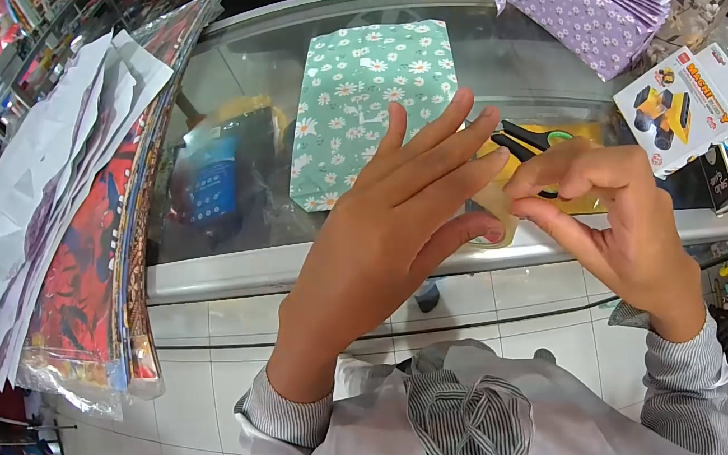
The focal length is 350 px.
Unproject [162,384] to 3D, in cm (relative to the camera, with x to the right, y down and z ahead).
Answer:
(-20.1, 13.7, 26.2)

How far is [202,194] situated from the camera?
17.84 inches

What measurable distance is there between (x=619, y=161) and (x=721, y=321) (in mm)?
1500

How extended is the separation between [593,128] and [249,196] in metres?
0.505

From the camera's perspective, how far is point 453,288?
4.114 ft

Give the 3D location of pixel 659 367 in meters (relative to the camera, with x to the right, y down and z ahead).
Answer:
(0.257, 0.121, 0.201)

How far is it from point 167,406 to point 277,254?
1546 mm

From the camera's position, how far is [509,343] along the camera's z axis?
45.04 inches

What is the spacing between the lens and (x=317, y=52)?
1.091 feet

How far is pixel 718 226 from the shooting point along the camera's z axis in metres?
0.212

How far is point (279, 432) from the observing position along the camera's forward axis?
0.847ft

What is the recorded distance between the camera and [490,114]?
163 millimetres

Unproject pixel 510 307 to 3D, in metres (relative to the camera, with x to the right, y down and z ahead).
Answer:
(0.555, 0.305, 1.207)

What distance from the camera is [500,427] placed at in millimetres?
186

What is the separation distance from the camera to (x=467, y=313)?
4.017 feet
